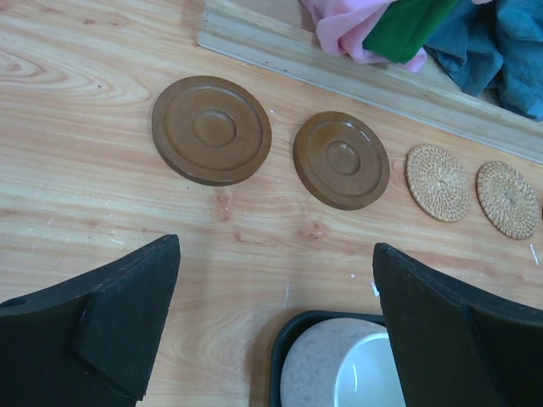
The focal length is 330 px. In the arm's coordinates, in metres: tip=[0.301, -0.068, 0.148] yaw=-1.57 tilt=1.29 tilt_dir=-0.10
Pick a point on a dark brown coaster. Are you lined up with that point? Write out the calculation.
Dark brown coaster: at (212, 129)
Spot straight below the gripper: (218, 290)
Gap right in the image ≈ -0.021 m
Gap up in the image ≈ 0.142 m
Image right, in the arm's axes = (cos(yaw), sin(yaw)) = (cos(-1.57), sin(-1.57)) = (0.001, -1.000)
Image up, in the arm's axes = (-sin(yaw), cos(yaw)) = (1.000, 0.001)
Move = gap right × image right + gap up × image up = -0.021 × (0.001, -1.000) + 0.142 × (1.000, 0.001) = (0.142, 0.021) m
Goal = tip + move = (0.301, -0.068) + (0.142, 0.021) = (0.443, -0.047) m
Distance to move = √(0.142² + 0.021²) = 0.144 m
Lined up (within 0.02 m)? 0.144 ≥ 0.02, so no
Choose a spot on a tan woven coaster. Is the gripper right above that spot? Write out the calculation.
Tan woven coaster: at (436, 175)
Spot straight below the gripper: (218, 290)
Gap right in the image ≈ 0.244 m
Gap up in the image ≈ 0.148 m
Image right, in the arm's axes = (cos(yaw), sin(yaw)) = (cos(-1.57), sin(-1.57)) = (0.001, -1.000)
Image up, in the arm's axes = (-sin(yaw), cos(yaw)) = (1.000, 0.001)
Move = gap right × image right + gap up × image up = 0.244 × (0.001, -1.000) + 0.148 × (1.000, 0.001) = (0.148, -0.244) m
Goal = tip + move = (0.301, -0.068) + (0.148, -0.244) = (0.449, -0.312) m
Distance to move = √(0.148² + (-0.244)²) = 0.285 m
Lined up (within 0.02 m)? 0.285 ≥ 0.02, so no
